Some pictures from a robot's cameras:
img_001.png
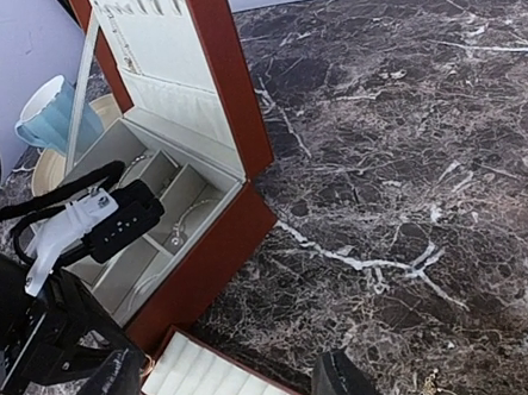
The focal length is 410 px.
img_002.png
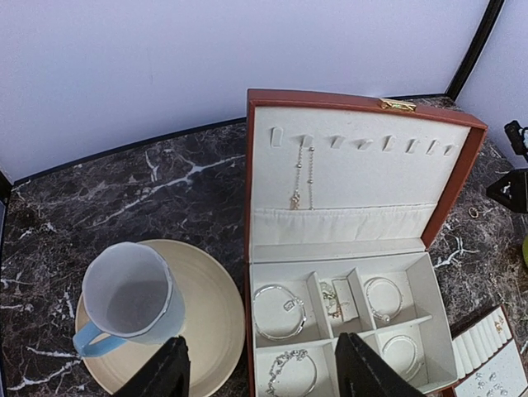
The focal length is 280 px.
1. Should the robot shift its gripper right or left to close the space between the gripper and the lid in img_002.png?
Right.
